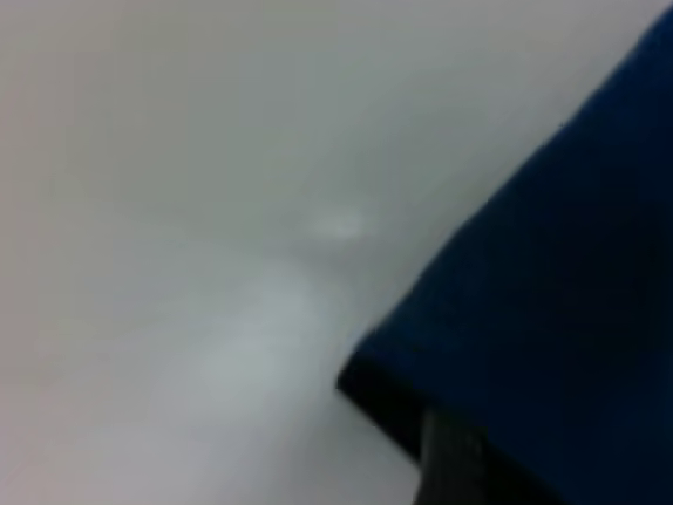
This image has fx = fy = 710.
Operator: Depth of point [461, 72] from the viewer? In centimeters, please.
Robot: Approximately 18.9cm.
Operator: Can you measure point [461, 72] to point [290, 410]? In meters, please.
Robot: Roughly 0.099m in a straight line.
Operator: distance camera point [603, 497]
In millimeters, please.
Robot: Estimated at 168mm.
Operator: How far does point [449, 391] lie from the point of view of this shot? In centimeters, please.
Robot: That's 17.1cm.
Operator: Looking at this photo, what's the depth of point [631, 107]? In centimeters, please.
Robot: 18.6cm.
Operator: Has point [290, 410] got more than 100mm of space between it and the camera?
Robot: yes
